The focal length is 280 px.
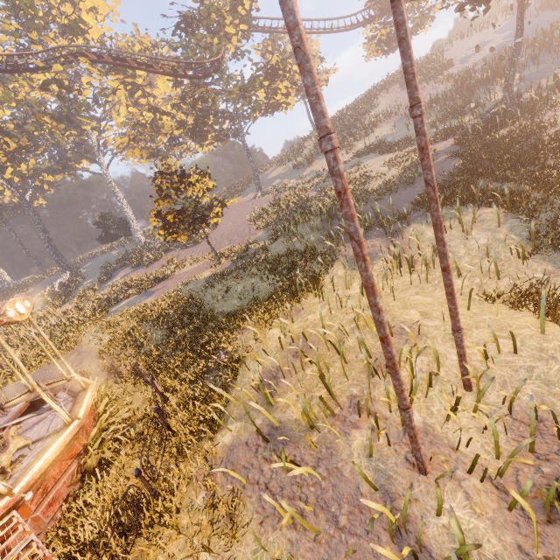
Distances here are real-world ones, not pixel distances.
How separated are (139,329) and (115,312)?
17.5ft

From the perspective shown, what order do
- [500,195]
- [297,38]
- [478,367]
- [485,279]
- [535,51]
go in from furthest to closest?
[535,51], [500,195], [485,279], [478,367], [297,38]

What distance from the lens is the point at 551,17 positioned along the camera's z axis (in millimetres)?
29609

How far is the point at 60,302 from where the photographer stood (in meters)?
29.4

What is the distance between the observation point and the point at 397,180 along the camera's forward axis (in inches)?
727

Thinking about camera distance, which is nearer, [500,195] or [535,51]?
[500,195]

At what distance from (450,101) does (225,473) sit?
33.9 metres

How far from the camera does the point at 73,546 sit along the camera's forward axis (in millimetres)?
6199

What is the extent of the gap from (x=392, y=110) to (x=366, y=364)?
32828 millimetres

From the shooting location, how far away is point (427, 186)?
4.48 m

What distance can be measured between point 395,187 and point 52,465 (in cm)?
1983

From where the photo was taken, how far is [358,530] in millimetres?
4582

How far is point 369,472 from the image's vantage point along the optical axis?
502cm

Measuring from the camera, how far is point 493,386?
19.1 feet

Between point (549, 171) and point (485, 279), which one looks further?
point (549, 171)

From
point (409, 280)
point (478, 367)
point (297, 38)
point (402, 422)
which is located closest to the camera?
point (297, 38)

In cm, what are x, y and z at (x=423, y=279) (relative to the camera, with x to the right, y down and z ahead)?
(546, -2, 1068)

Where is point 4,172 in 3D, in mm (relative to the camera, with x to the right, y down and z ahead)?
(-35596, -13865, 36219)

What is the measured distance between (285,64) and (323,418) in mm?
34070

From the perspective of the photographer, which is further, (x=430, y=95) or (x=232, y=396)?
(x=430, y=95)

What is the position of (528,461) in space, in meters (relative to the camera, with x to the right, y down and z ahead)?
(3.55, 2.60, 4.00)

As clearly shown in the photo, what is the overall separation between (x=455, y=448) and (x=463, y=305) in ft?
15.6

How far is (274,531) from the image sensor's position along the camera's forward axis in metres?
5.12
